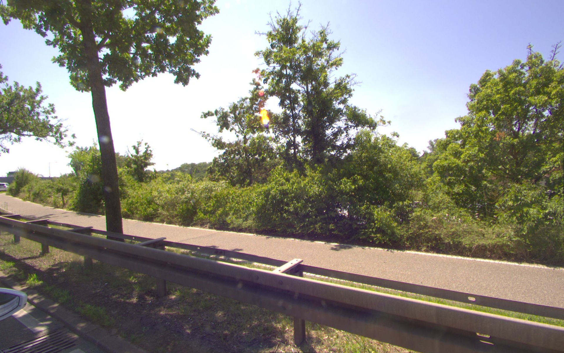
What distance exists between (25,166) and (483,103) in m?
37.6

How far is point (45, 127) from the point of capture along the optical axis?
1381 cm

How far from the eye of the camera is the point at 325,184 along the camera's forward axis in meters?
6.83

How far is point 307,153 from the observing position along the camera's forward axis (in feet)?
33.1

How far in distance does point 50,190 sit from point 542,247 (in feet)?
78.9

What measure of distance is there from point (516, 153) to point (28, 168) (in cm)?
3813

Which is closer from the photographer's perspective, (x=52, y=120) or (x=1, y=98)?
(x=1, y=98)

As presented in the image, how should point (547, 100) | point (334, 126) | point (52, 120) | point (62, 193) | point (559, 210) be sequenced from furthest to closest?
point (62, 193) > point (52, 120) > point (334, 126) > point (547, 100) > point (559, 210)

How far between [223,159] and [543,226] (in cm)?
1397

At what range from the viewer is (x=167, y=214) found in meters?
9.53

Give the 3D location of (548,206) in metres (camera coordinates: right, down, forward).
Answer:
(4.74, 0.42, 5.13)

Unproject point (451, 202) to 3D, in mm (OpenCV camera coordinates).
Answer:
(3513, 408, 5990)

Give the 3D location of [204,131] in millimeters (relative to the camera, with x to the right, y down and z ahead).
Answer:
(-4462, -2803, 16637)

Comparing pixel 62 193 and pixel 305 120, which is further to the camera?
pixel 62 193

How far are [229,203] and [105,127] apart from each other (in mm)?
4396

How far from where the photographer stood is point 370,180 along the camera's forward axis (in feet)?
23.2

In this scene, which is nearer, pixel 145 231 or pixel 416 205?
pixel 416 205

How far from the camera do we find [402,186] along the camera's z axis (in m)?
6.64

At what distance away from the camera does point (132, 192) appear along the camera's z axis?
1315cm

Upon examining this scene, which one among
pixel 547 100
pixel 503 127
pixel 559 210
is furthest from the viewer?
pixel 503 127

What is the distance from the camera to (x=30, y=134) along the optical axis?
44.6 ft

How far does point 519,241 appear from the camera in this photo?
14.8ft

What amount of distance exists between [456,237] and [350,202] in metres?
2.03
